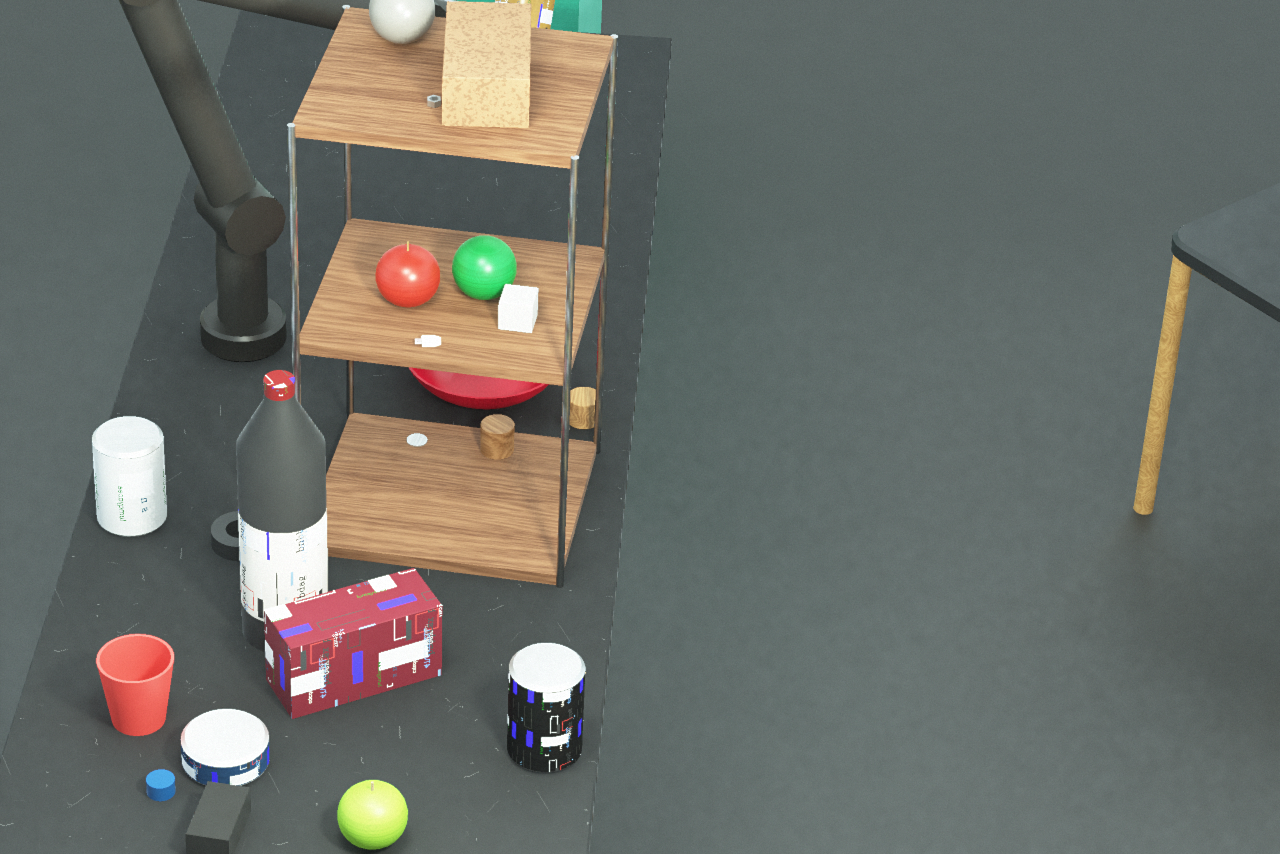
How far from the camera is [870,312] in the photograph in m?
5.260

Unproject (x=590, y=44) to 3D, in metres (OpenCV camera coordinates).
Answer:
(-0.050, -0.387, 3.443)

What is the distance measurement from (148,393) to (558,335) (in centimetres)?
58.7

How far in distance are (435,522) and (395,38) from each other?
0.539m

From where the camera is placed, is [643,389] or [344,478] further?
[643,389]

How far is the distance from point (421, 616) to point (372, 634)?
5.3 centimetres

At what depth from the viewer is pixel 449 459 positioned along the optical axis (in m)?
3.717

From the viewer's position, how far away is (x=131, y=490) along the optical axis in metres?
3.563

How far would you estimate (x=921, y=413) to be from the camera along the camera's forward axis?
504.5 cm

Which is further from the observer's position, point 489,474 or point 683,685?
point 683,685

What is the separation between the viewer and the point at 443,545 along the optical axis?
359.2cm

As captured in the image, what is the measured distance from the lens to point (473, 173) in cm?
423.0

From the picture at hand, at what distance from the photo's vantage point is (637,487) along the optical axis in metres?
4.866

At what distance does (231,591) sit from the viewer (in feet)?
11.598

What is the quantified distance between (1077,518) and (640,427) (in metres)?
0.651

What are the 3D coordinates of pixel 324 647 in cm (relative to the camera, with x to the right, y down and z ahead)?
(-31.0, 21.7, 334.1)

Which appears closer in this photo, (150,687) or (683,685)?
(150,687)
